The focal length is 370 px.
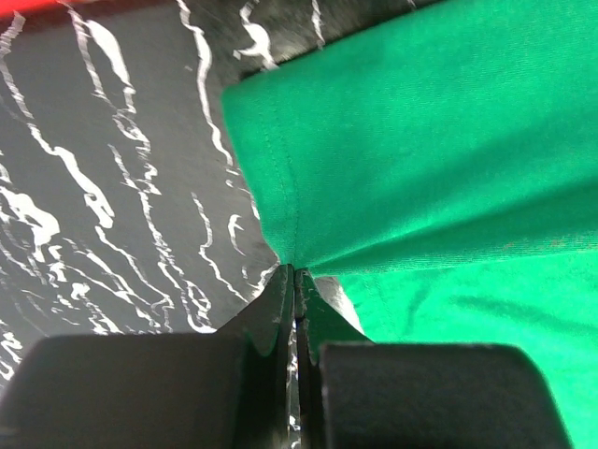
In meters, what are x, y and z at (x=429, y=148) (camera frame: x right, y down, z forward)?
(0.054, -0.033, 0.152)

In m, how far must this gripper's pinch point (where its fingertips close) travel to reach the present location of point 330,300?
0.079

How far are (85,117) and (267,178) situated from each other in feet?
0.329

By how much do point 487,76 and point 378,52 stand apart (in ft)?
0.137

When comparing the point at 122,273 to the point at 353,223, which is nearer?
the point at 353,223

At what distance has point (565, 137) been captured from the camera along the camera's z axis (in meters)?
0.141

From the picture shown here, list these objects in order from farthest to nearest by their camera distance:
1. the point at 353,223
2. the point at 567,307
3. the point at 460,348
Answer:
1. the point at 567,307
2. the point at 353,223
3. the point at 460,348

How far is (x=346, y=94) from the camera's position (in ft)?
0.485

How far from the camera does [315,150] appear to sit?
161mm

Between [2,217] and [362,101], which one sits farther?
[2,217]

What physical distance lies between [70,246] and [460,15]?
9.96 inches

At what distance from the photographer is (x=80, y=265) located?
9.78 inches

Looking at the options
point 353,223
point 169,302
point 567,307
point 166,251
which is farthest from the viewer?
point 169,302

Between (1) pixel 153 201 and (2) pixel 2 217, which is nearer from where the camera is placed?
(1) pixel 153 201

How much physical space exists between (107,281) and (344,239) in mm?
180

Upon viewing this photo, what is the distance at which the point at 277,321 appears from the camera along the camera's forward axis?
8.8 cm

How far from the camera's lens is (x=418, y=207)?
15.8cm

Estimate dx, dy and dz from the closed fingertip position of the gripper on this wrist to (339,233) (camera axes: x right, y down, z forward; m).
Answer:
(0.020, -0.017, 0.017)

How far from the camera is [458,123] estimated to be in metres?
0.146

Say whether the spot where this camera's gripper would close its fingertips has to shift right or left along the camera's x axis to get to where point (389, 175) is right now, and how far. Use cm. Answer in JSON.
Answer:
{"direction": "right", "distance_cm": 4.0}

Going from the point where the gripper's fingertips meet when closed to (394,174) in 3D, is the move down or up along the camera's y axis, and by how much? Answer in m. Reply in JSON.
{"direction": "up", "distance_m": 0.042}

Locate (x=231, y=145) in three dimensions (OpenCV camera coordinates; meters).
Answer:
(-0.034, -0.040, 0.176)

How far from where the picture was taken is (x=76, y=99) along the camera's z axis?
7.02 inches

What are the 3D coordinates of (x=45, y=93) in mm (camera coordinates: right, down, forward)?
(-127, -67, 179)

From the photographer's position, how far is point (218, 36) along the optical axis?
0.150m
